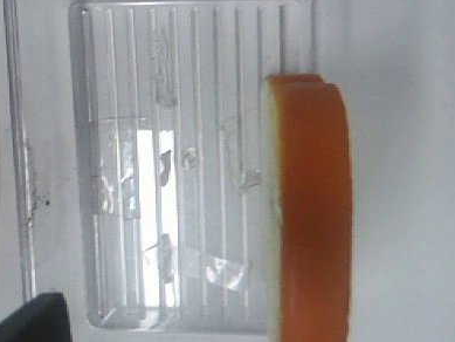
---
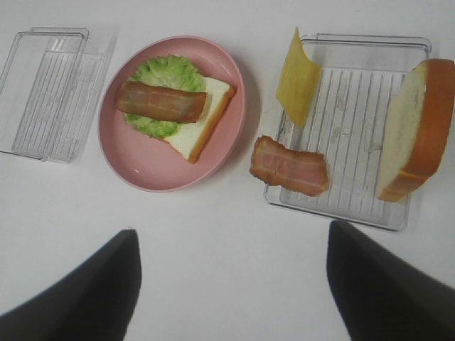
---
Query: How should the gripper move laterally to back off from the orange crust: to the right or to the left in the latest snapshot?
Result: Left.
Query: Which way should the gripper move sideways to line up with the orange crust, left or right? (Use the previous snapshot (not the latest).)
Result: Right.
